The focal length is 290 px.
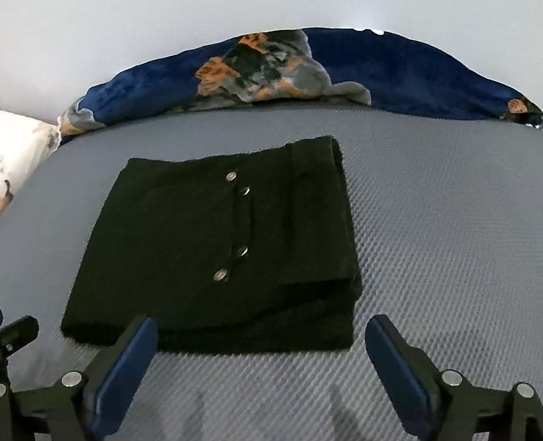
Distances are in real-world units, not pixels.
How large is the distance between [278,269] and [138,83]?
0.465 metres

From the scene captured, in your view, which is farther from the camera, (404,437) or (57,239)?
(57,239)

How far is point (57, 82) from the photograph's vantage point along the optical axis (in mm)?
559

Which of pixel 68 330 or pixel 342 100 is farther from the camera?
pixel 342 100

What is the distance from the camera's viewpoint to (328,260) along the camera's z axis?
186 mm

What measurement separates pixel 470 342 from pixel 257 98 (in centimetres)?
44.4

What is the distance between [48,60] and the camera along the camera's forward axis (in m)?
0.510

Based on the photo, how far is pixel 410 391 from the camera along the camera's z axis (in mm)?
70

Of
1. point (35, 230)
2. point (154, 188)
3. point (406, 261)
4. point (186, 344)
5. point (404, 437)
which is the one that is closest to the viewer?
point (404, 437)

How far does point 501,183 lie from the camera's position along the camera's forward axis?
0.287 m

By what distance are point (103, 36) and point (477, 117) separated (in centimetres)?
75.2

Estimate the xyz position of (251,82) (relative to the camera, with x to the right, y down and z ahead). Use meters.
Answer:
(-0.032, -0.228, 0.446)

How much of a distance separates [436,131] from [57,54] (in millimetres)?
832

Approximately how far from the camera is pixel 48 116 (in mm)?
639

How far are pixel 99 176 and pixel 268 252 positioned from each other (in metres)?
0.342

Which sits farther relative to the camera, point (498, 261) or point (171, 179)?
point (171, 179)

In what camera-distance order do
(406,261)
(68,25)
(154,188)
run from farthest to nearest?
(68,25)
(154,188)
(406,261)

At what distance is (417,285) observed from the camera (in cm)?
22.1

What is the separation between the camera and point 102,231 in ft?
0.924

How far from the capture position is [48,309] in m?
0.248

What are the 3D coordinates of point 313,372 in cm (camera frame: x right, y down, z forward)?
(3.1, 10.7, 18.7)

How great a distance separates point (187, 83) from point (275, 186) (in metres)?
0.321

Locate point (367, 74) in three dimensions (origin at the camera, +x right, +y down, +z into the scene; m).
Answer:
(0.145, -0.221, 0.389)
